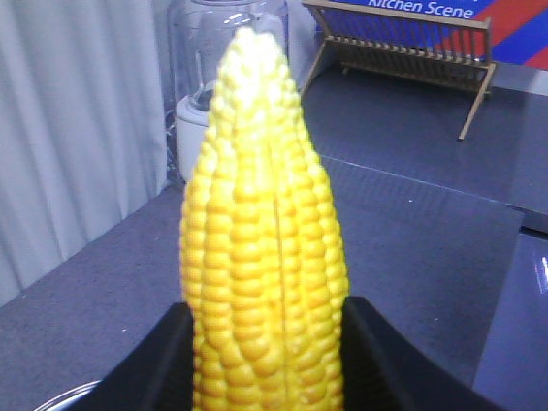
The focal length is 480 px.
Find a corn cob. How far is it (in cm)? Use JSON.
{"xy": [263, 223], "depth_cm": 10.6}
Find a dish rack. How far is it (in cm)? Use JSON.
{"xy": [408, 49], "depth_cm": 123.1}
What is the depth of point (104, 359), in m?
0.602
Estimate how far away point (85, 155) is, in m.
0.723
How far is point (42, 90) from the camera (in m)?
0.631
